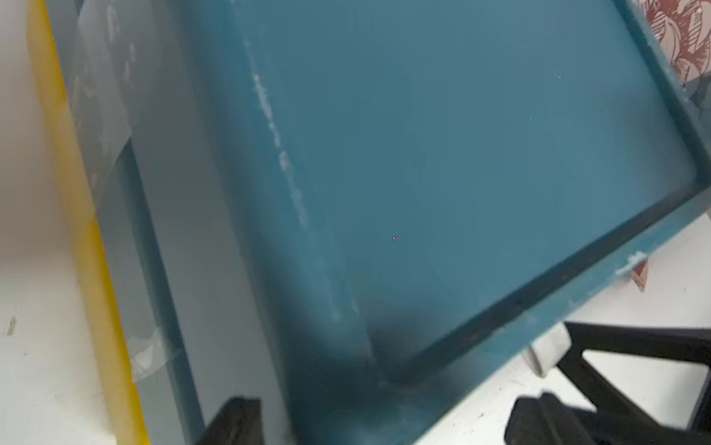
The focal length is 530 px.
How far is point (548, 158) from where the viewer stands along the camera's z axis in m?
0.145

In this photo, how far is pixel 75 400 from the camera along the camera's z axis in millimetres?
279

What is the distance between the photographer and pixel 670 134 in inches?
7.17

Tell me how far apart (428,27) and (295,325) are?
0.271ft

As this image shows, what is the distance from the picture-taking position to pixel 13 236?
0.280 metres

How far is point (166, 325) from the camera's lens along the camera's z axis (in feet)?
0.557

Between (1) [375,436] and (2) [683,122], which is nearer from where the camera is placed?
(1) [375,436]

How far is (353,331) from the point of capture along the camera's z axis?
0.100 meters

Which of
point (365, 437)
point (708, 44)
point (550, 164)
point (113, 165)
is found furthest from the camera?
point (708, 44)

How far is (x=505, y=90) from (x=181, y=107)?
87mm

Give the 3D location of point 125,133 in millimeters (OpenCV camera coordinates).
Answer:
(-68, -26, 162)

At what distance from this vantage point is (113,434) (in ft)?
0.929

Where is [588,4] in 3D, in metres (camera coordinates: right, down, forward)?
(0.088, -0.076, 0.183)

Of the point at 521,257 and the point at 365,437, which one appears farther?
the point at 521,257

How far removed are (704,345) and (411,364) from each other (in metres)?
0.158

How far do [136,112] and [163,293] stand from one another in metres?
0.052

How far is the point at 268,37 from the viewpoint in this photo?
0.111 metres

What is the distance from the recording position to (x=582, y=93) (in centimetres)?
16.3

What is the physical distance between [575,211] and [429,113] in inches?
1.99

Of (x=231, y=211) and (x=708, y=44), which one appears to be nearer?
(x=231, y=211)

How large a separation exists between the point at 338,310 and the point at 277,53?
2.04 inches

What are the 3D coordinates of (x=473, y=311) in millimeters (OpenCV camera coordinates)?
(26, 17, 119)

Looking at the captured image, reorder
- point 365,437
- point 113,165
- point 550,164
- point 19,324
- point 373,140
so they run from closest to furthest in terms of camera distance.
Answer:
point 365,437 < point 373,140 < point 550,164 < point 113,165 < point 19,324
